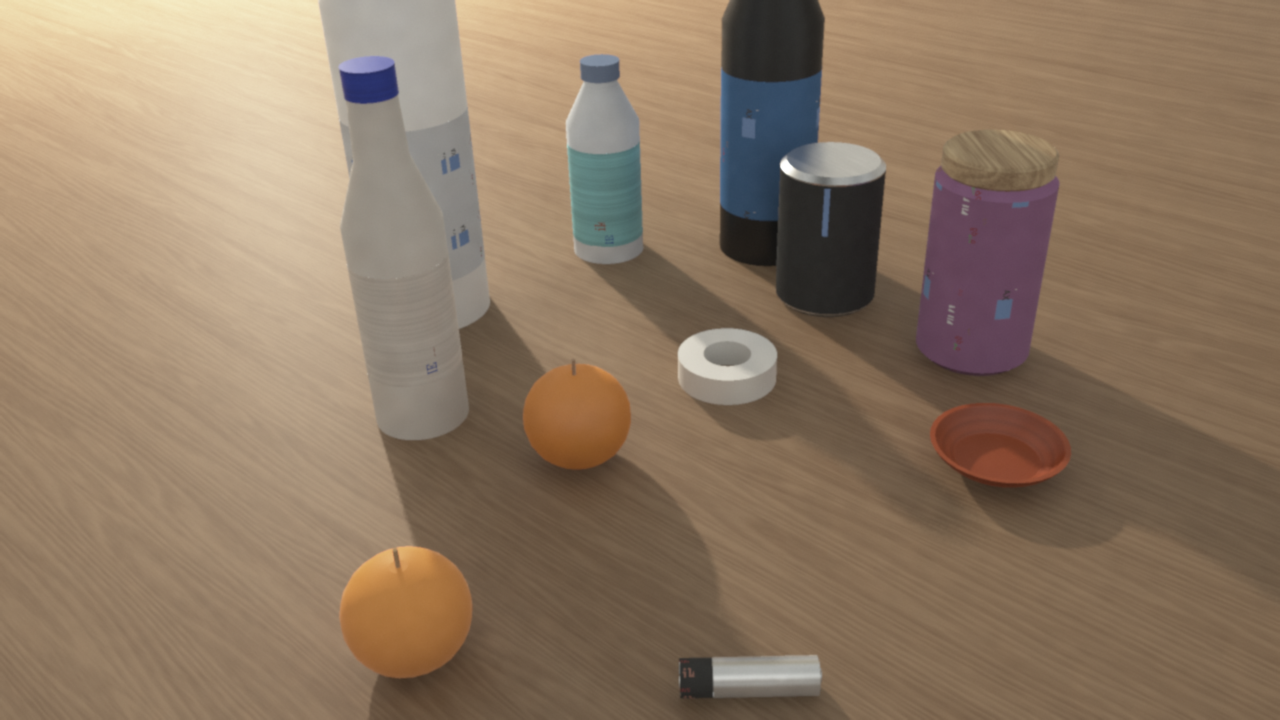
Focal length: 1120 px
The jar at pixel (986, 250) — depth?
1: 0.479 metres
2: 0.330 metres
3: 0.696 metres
3
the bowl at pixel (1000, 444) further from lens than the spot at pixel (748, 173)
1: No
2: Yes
1
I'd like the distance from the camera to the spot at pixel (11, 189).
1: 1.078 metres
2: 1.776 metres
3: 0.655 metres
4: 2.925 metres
1
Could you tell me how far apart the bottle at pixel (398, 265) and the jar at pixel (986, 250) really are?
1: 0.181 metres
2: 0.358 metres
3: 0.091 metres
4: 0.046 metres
2
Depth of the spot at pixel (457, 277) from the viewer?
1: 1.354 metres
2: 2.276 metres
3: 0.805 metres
3
